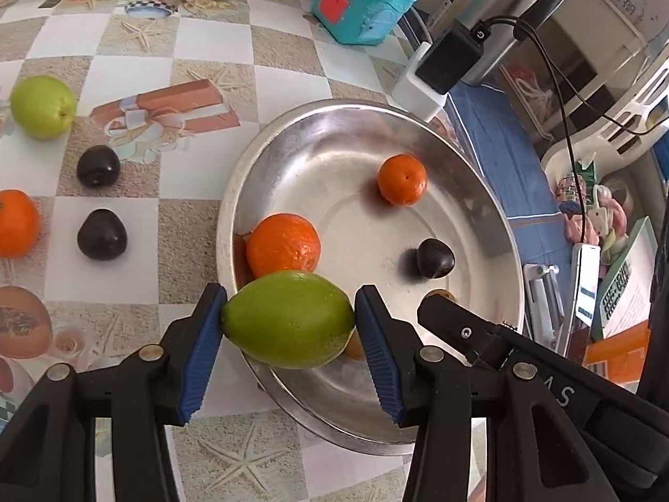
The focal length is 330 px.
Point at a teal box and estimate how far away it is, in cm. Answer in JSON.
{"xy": [359, 0], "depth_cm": 26.2}
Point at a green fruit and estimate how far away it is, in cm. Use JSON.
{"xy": [295, 321], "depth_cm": 10.2}
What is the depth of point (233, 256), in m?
0.146
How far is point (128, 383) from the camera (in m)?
0.062
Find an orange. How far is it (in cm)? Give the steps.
Pixel: (286, 242)
Edges: (246, 248), (319, 240)
Span in the image = √((319 - 246)² + (248 - 240)²) = 73 px
Real span ≈ 3.7 cm
Distance from the camera = focal length · real span / span in the image = 330 · 3.7 / 73 = 16.7 cm
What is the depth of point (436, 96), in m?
0.279
